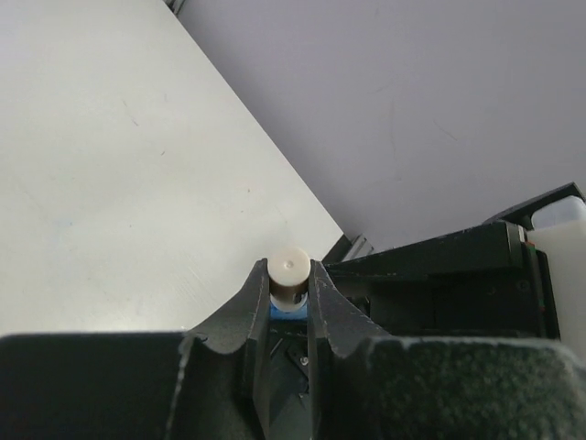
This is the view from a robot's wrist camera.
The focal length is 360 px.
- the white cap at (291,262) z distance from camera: 0.129 m.
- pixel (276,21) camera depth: 0.766 m.
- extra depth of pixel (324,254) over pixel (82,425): 0.747 m.
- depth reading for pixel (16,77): 0.516 m.
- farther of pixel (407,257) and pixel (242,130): Pixel (242,130).
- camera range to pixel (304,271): 0.127 m.
